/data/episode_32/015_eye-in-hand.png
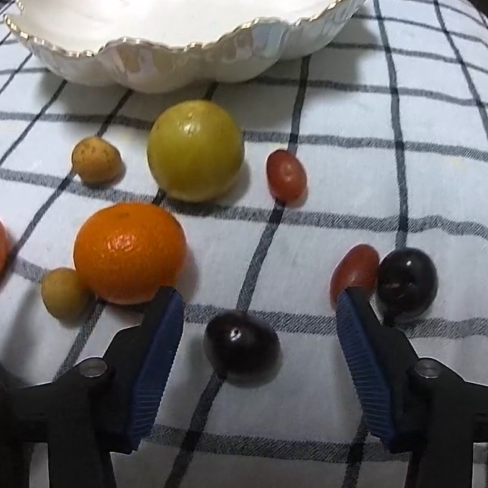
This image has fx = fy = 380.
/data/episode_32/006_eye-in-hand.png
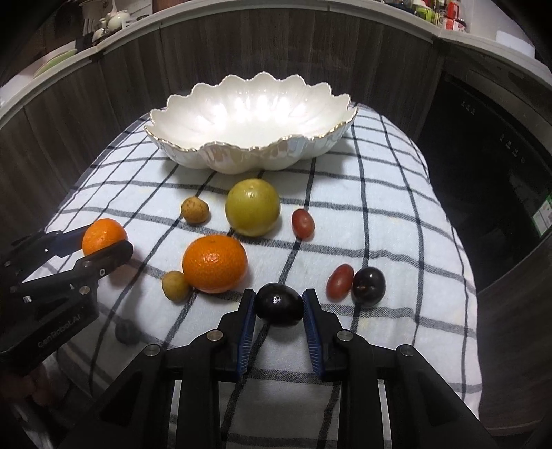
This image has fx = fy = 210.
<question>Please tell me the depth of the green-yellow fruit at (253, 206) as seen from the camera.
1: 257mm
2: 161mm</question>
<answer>2</answer>
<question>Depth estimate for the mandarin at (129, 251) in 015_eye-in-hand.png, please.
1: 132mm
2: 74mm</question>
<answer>1</answer>
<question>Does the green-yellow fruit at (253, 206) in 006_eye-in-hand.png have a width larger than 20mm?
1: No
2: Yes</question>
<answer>2</answer>
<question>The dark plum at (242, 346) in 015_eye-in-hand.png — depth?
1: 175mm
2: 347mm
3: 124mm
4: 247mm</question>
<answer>3</answer>
